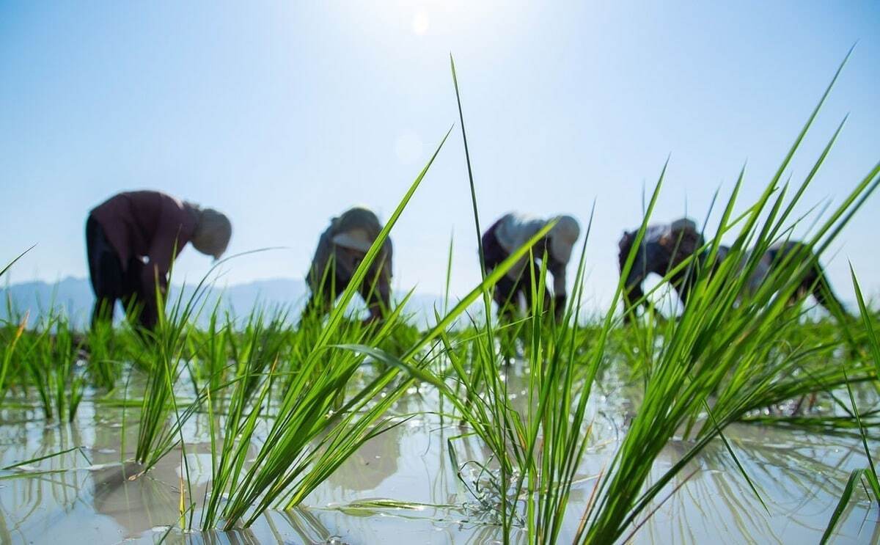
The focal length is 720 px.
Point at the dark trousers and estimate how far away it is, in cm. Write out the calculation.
Location: (115, 280)
Opposite edges: (85, 221), (148, 328)
Apparent size = √((148 − 85)² + (328 − 221)²) = 124 px
Actual size ≈ 67.4 cm
Depth = focal length × actual size / apparent size = 720 × 67.4 / 124 = 391.4 cm
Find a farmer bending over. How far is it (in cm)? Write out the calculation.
Location: (145, 247)
Opposite edges: (92, 288), (210, 209)
Apparent size = √((210 − 92)² + (288 − 209)²) = 142 px
Actual size ≈ 78.4 cm
Depth = focal length × actual size / apparent size = 720 × 78.4 / 142 = 397.5 cm
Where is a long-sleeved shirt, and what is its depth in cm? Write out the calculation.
Location: (147, 231)
Opposite edges: (107, 199), (177, 254)
Apparent size = √((177 − 107)² + (254 − 199)²) = 89 px
Actual size ≈ 49.2 cm
Depth = focal length × actual size / apparent size = 720 × 49.2 / 89 = 398.0 cm
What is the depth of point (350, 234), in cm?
394.2
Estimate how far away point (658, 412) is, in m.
1.262
